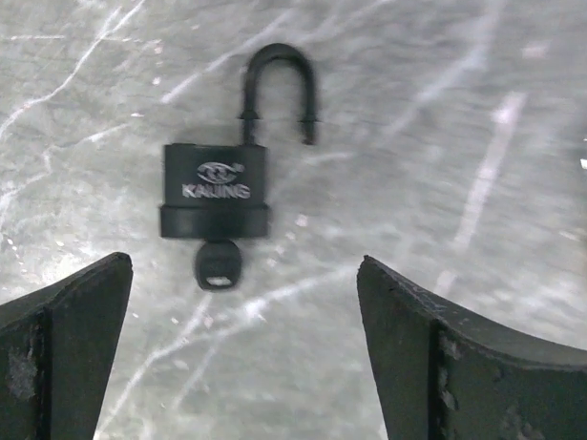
which way from the gripper is the black KAIJING padlock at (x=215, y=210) in the image, left or right?
Answer: left
Would the fingertips overshoot the black KAIJING padlock if the gripper advanced 4 inches? True or false?
Answer: true
